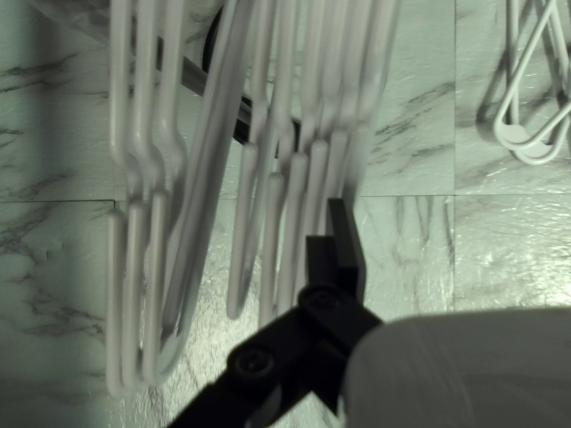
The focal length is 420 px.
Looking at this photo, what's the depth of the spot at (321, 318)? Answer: I'd say 10.1 cm.
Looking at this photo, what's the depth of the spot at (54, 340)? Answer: I'd say 43.1 cm.
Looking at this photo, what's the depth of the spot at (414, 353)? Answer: I'd say 7.5 cm.
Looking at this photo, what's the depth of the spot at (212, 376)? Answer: I'd say 40.8 cm.
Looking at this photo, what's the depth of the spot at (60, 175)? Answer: I'd say 42.2 cm.
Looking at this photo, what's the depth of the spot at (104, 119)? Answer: I'd say 41.3 cm.
